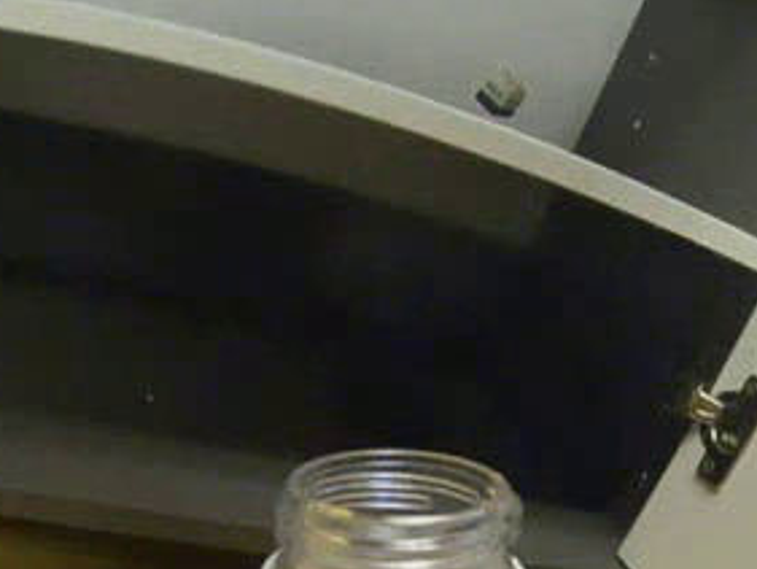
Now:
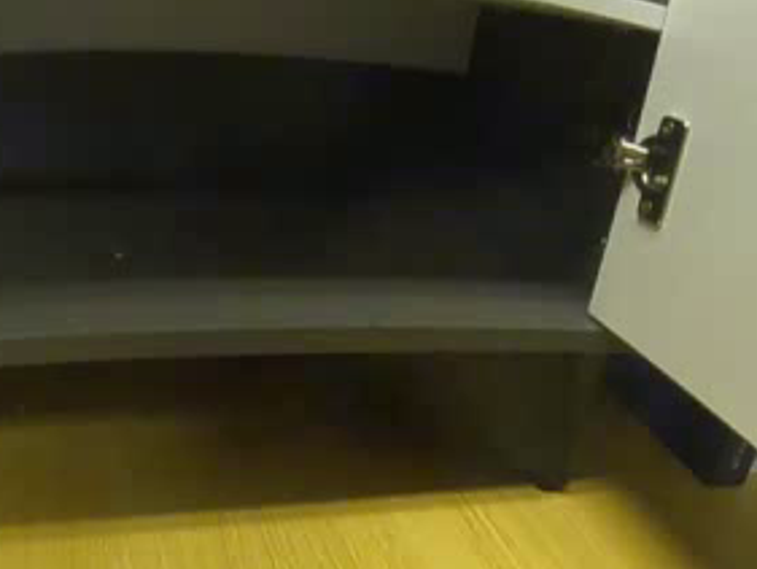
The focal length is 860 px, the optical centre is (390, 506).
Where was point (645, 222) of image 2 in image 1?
[702, 481]
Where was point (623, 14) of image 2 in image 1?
[728, 249]
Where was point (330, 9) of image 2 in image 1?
[415, 154]
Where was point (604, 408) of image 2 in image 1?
out of view
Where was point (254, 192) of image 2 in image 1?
[293, 336]
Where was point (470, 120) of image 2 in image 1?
[524, 298]
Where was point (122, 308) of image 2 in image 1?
[152, 474]
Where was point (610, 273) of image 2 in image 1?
[650, 522]
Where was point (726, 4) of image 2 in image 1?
out of view
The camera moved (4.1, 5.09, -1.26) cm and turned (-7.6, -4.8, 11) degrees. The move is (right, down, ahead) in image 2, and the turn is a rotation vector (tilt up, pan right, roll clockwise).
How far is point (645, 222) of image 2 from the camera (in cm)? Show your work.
In image 1: (702, 481)
Lens distortion: too large to triangulate
Depth ≈ 34.2 cm
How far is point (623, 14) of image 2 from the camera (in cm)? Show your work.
In image 1: (728, 249)
Lens distortion: too large to triangulate
Depth ≈ 30.5 cm
